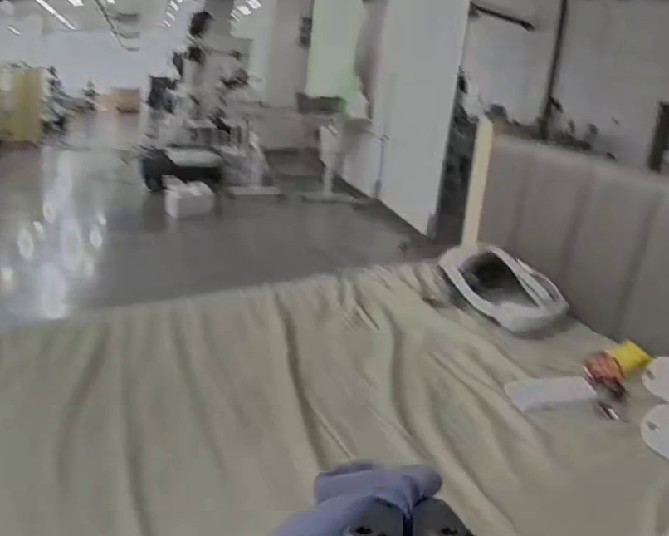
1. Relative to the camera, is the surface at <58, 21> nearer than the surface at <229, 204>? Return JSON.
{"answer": false}
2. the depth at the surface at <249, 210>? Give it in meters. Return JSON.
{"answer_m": 3.64}
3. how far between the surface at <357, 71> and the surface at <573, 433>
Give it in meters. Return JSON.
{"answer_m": 3.79}
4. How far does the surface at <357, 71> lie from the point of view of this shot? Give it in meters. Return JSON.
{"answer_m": 3.83}
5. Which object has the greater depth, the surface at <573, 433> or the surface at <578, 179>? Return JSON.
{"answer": "surface at <578, 179>"}
